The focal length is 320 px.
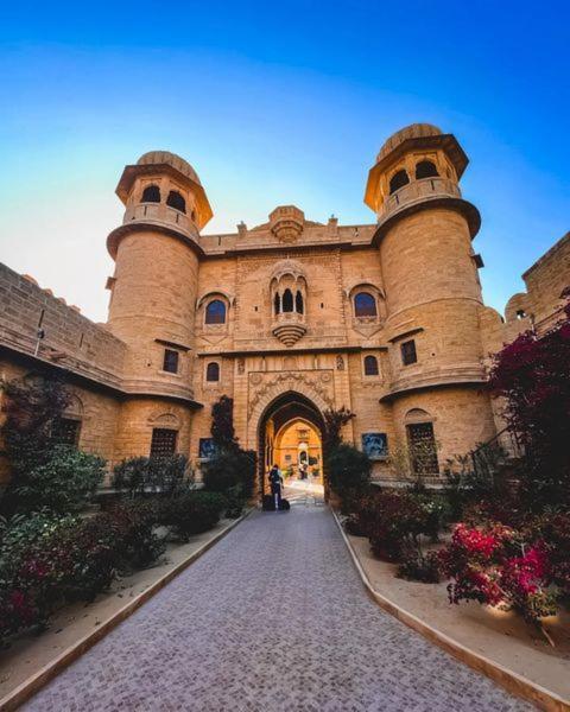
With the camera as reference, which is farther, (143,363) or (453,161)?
(453,161)

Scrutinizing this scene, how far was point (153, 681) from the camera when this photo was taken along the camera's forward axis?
2.95 meters

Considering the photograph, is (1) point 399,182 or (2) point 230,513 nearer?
(2) point 230,513

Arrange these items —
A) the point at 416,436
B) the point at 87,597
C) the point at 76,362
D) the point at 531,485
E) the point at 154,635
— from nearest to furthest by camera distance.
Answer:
the point at 154,635 → the point at 87,597 → the point at 531,485 → the point at 76,362 → the point at 416,436

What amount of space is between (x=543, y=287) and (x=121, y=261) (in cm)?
1747

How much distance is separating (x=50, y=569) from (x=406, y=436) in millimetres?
12482

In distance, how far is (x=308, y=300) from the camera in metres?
16.9

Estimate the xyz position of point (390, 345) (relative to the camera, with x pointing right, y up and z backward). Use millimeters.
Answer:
(5028, 483, -15195)

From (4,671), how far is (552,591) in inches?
236

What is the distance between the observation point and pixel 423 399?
1309 centimetres

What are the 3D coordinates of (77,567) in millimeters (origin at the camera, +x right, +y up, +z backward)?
(-2745, -2808, -4207)

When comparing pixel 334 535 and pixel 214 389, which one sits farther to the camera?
pixel 214 389

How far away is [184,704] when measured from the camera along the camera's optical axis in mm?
2670

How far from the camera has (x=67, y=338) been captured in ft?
35.9

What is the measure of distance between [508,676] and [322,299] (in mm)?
15226

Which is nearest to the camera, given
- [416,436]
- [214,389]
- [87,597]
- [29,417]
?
[87,597]

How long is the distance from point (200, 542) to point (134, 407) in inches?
299

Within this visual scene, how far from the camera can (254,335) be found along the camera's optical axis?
16500 millimetres

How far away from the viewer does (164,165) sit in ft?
55.9

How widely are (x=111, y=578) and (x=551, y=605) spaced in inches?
225

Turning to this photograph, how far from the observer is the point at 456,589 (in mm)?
3779

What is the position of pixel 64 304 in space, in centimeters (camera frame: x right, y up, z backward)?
(-765, 179, -1103)

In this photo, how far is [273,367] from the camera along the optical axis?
622 inches
